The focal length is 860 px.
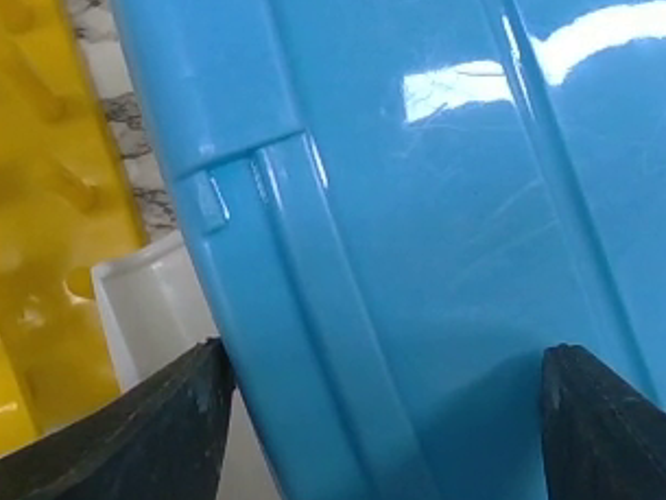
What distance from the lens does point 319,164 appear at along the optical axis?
139mm

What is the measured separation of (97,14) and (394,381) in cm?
22.7

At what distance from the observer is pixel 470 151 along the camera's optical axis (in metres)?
0.146

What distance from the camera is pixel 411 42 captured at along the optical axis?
0.146 m

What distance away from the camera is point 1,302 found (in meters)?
0.230

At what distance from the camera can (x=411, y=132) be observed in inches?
5.71

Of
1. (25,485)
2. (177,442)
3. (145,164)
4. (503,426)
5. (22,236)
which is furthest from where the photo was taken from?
(145,164)

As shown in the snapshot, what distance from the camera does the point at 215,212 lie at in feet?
0.446

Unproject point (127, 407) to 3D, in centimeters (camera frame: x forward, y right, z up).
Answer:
(11.5, -2.7, -2.1)

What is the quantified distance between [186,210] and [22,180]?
17.8cm

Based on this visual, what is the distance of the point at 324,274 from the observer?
0.138 meters

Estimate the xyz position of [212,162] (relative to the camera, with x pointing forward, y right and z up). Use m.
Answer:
(0.135, -0.018, 0.013)

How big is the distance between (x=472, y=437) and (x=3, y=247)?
201mm

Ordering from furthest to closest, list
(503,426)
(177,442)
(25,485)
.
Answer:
(503,426) > (177,442) > (25,485)

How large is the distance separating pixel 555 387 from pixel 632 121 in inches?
2.12

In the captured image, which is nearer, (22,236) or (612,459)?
(612,459)

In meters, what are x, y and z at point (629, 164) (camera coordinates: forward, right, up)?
(0.150, 0.054, 0.015)

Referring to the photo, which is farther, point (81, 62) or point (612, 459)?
point (81, 62)

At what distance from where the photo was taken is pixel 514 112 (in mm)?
148

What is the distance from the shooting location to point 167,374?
130mm

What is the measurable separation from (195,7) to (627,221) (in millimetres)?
82

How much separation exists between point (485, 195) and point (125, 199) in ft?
0.607
